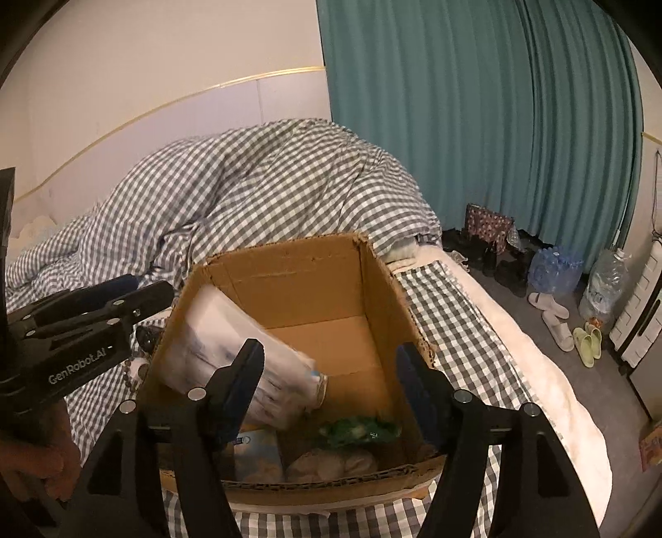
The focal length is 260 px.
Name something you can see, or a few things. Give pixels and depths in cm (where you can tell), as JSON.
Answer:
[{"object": "blue-and-white packet", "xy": [257, 451], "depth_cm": 21.1}, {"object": "brownish bag", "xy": [331, 464], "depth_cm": 19.2}, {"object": "open cardboard box", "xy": [290, 273], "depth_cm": 33.5}, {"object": "blurred white packet", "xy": [277, 367]}, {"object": "green packet", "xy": [360, 431], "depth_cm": 19.8}]

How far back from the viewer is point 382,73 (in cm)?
99.8

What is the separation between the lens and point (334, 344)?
356 mm

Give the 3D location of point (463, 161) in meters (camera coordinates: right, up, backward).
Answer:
(0.857, 0.754, -1.375)

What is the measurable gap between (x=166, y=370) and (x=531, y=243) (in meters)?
2.269

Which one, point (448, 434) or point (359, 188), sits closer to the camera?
point (448, 434)

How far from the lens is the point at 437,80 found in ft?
3.420

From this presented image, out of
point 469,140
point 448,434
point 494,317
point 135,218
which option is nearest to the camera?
point 448,434

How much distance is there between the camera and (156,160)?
14.91 inches

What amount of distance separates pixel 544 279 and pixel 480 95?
119.9cm

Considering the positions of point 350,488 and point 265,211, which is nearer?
point 350,488

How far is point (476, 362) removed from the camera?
28.1 cm

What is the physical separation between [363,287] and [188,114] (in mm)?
1234

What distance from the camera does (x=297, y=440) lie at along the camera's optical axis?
0.788 ft

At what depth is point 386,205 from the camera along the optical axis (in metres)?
0.443

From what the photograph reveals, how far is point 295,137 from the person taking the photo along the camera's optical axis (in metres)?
0.468

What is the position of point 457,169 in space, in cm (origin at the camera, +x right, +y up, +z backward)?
(81.9, 70.0, -140.7)

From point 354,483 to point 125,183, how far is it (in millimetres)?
569
